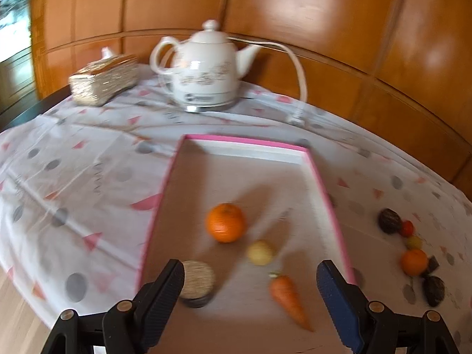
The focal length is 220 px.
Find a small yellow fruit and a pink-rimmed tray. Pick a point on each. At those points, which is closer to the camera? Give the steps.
Small yellow fruit: at (259, 253), depth ~ 19.6 cm
Pink-rimmed tray: at (321, 192), depth ~ 26.1 cm
Compare the depths: 19.6 < 26.1
Answer: small yellow fruit
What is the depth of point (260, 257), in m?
0.196
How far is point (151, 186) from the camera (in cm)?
25.8
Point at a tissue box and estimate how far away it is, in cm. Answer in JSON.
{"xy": [103, 78], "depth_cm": 36.6}
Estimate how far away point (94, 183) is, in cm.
24.3
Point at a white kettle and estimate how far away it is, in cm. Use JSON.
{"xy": [209, 71], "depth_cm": 35.3}
